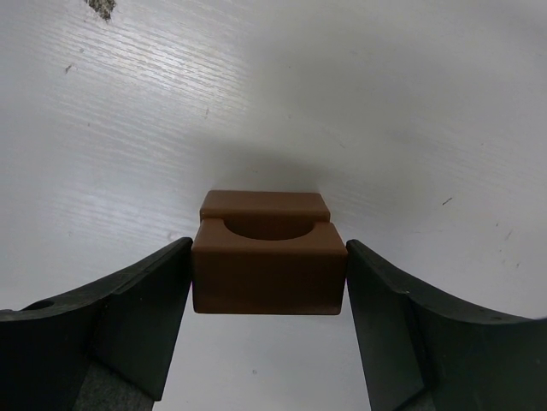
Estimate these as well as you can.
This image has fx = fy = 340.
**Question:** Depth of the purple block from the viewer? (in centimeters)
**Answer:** purple block not visible

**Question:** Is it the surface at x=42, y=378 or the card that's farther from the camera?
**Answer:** not in view

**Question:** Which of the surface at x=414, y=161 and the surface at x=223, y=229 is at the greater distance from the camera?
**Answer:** surface at x=414, y=161

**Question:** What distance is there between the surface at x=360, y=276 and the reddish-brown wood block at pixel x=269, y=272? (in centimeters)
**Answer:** 3.3

